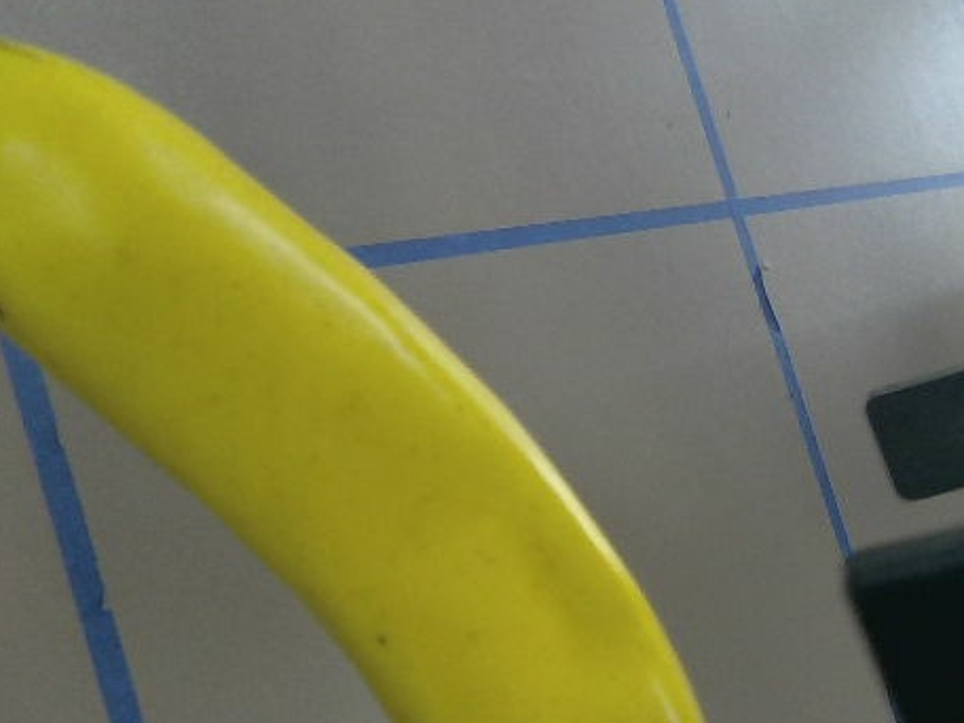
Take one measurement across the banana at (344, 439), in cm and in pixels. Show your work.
Real span ≈ 3.5 cm
Endpoints: (236, 529), (449, 352)
Span in the image = √((449 - 236)² + (529 - 352)²) = 277 px
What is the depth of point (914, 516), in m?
0.617
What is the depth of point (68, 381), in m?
0.122
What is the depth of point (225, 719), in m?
0.337
